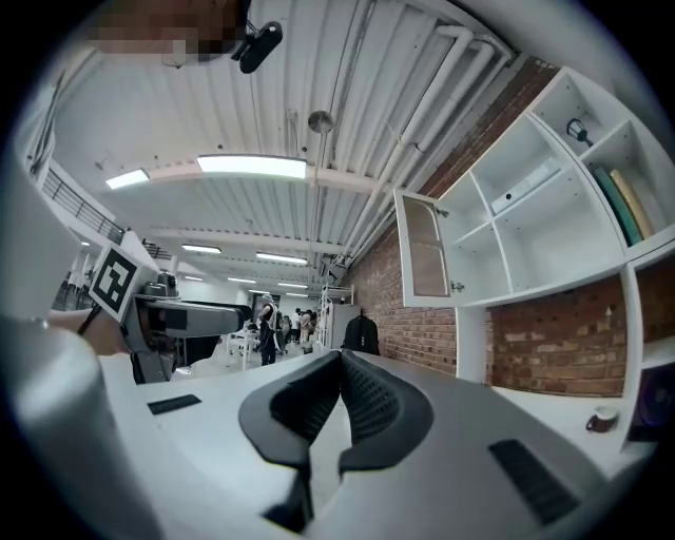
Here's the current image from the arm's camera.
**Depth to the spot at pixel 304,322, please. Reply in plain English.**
465 centimeters or so.

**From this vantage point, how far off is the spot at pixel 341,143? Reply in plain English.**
Its depth is about 152 centimeters.

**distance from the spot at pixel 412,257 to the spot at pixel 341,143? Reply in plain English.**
Close to 161 centimeters.

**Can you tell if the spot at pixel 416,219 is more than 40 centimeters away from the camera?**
Yes.

